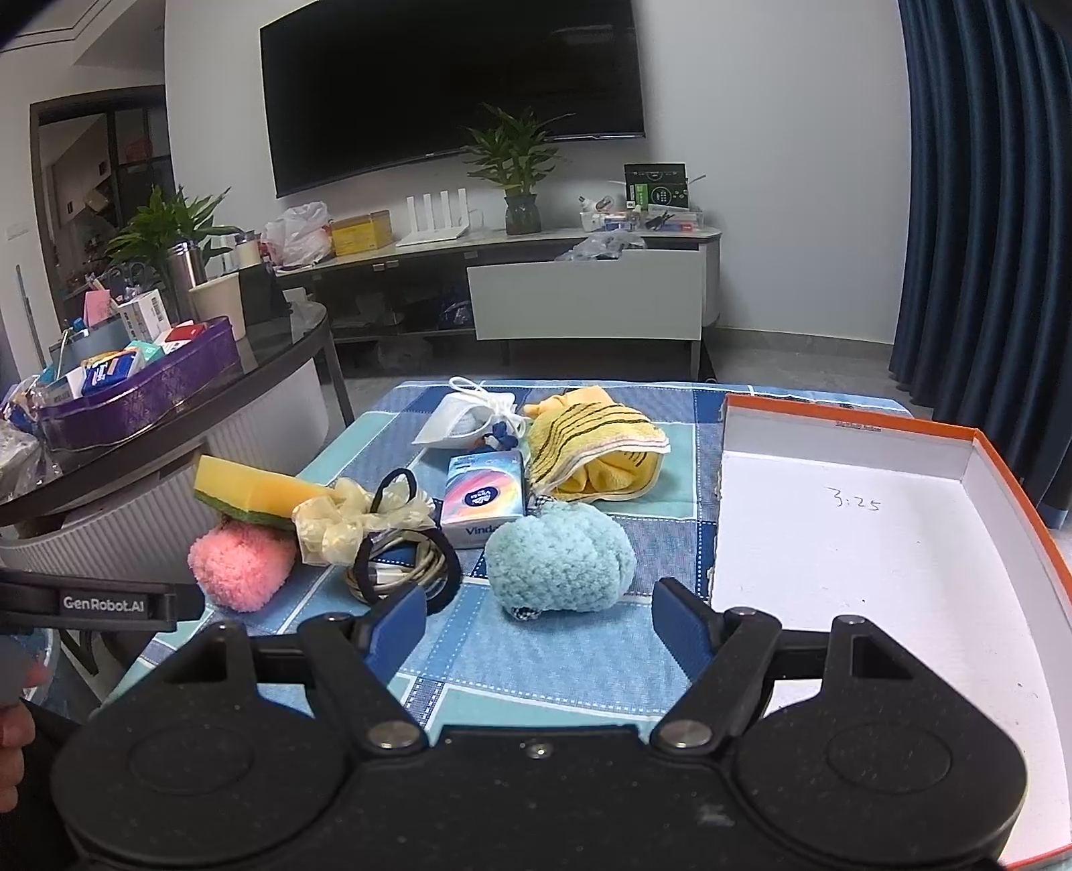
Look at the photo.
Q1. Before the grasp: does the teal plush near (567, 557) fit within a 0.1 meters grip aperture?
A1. Yes

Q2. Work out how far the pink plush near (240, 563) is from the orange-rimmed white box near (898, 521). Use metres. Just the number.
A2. 0.411

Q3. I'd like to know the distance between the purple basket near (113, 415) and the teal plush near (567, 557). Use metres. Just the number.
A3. 0.472

